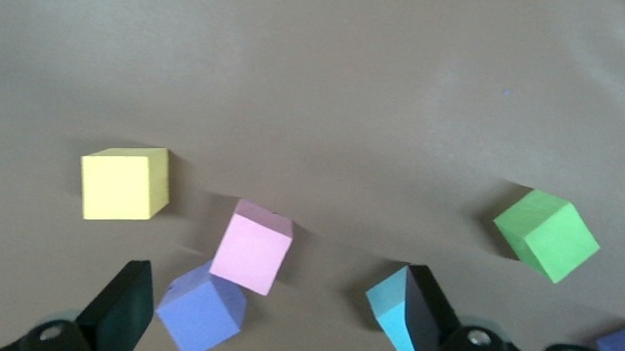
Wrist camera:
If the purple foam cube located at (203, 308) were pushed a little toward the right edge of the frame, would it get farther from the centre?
no

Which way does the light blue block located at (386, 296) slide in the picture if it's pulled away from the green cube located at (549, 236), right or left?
left

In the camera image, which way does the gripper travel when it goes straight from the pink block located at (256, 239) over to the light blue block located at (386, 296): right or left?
right

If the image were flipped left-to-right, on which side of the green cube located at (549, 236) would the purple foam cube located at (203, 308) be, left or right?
right

